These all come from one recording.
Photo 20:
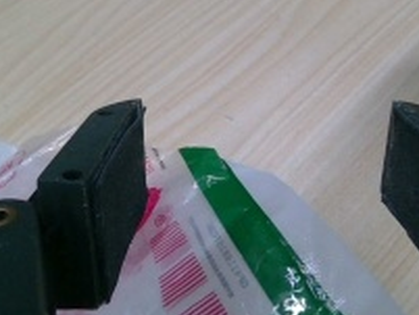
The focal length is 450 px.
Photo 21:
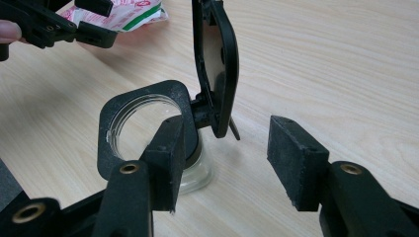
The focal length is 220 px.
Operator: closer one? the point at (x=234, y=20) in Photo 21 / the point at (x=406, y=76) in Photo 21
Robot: The point at (x=406, y=76) in Photo 21.
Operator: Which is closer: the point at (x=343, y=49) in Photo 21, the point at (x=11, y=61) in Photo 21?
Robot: The point at (x=343, y=49) in Photo 21.
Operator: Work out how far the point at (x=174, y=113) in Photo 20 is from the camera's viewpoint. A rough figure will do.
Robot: 214 mm.
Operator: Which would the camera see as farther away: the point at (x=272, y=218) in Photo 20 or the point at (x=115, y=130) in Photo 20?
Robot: The point at (x=272, y=218) in Photo 20.
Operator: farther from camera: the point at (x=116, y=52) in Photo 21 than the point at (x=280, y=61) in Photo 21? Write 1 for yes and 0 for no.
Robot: 1
